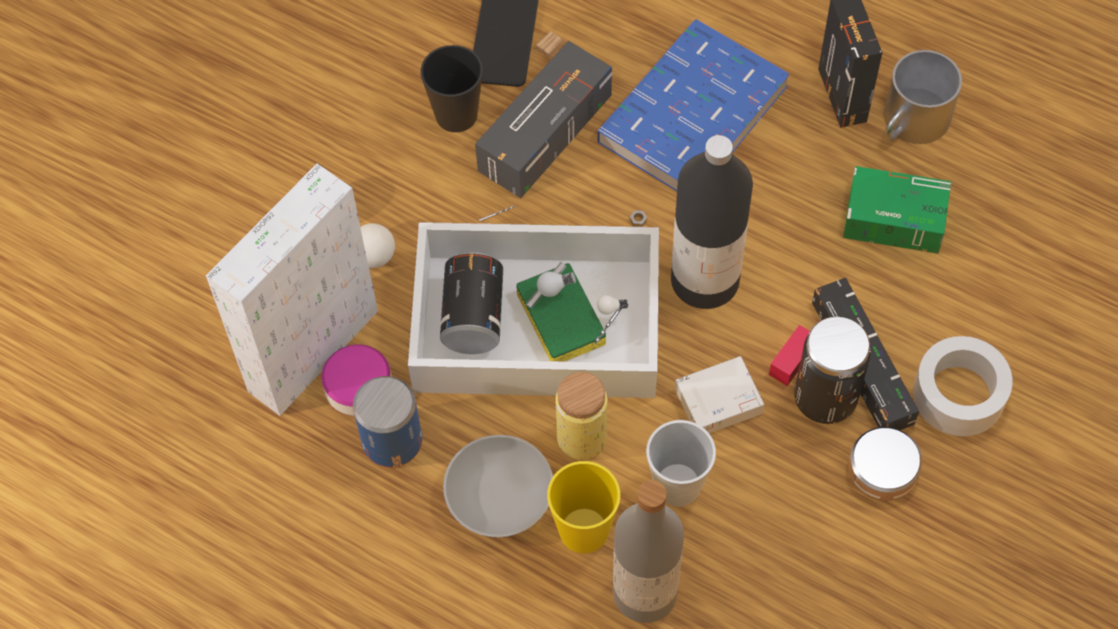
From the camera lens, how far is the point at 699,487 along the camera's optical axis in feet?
7.56

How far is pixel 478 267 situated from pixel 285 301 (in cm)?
28.3

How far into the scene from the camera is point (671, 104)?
258.5 cm

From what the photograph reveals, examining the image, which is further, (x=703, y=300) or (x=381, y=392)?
(x=703, y=300)

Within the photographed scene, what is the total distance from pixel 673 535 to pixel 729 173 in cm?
42.7

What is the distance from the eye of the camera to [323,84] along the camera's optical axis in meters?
2.64

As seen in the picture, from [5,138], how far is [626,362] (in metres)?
0.89

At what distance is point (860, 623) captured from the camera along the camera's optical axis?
2278mm

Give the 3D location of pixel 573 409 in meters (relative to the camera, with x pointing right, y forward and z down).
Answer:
(0.017, 2.265, 0.110)

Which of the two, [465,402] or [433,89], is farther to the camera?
[433,89]

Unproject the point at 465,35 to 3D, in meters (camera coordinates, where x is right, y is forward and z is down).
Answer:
(-0.128, 2.676, -0.382)

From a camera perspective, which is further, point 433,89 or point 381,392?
point 433,89

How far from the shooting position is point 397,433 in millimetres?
2295

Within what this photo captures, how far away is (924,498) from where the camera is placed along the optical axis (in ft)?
7.71

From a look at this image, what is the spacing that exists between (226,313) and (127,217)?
0.40m

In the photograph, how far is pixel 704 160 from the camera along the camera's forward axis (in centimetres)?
223.7

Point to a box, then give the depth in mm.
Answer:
(897, 209), 2477 mm

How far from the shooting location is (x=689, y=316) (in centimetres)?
246.9
